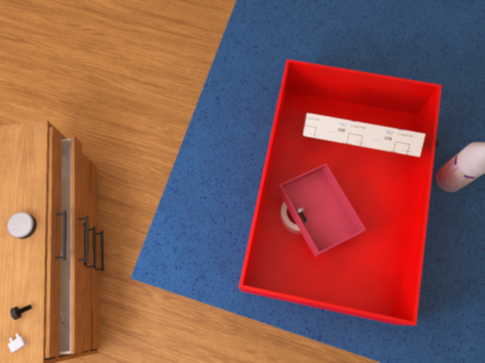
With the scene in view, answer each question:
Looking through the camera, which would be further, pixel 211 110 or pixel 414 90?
pixel 211 110

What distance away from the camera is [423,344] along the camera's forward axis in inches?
46.24

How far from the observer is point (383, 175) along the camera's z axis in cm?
129.9

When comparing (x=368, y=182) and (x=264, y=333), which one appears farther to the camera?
(x=264, y=333)

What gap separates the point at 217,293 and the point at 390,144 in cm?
58.2

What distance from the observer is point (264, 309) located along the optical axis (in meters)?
1.213

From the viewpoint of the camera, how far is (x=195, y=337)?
189.3 centimetres

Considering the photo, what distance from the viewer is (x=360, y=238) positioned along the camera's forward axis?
49.30 inches

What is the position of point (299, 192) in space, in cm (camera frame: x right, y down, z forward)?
(15.2, 2.9, 123.7)

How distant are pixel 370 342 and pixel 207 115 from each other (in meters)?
0.766

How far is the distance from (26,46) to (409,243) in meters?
2.048

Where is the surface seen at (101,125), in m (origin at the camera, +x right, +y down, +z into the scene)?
(-0.659, -0.260, 2.173)

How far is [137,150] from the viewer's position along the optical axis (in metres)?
2.131

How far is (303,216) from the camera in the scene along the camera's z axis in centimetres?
120.0

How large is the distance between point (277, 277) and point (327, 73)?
55.8cm

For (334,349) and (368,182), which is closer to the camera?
(368,182)

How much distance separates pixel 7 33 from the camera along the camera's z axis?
2.335 m
